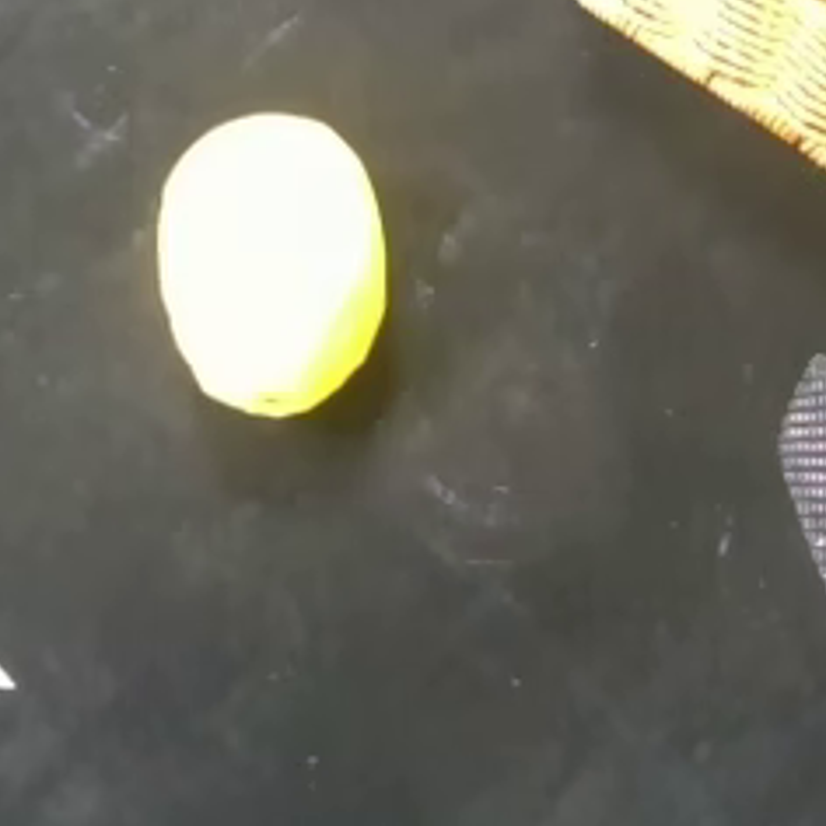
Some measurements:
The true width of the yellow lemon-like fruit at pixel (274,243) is 59 millimetres.
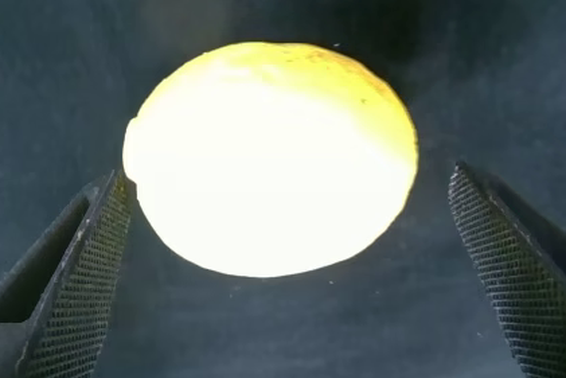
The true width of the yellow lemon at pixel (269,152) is 77 millimetres.
